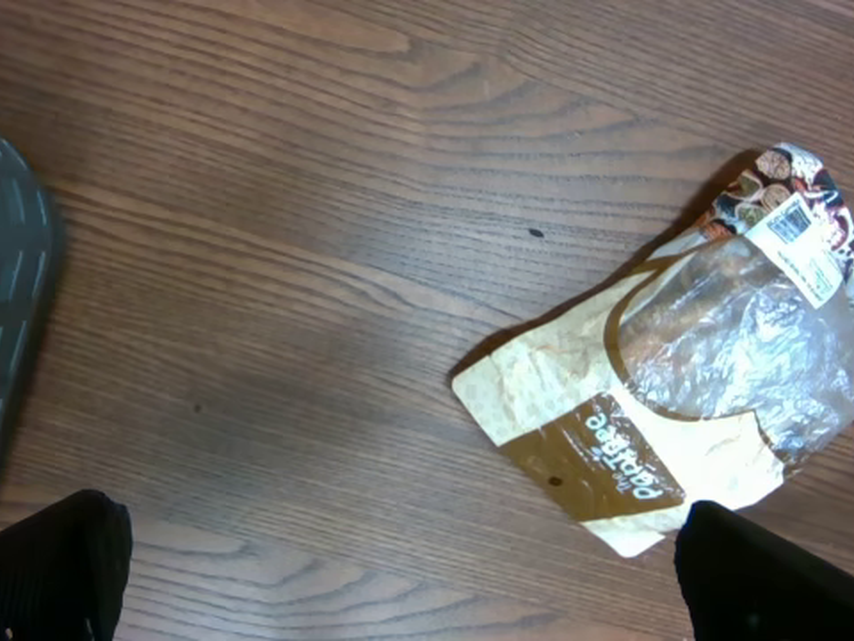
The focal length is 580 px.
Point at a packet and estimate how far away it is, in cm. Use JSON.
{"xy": [659, 403], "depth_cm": 27.9}
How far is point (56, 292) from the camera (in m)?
0.296
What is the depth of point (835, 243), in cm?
28.9
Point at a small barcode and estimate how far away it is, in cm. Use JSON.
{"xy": [790, 223], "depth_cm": 28.8}
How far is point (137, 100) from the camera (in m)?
0.292
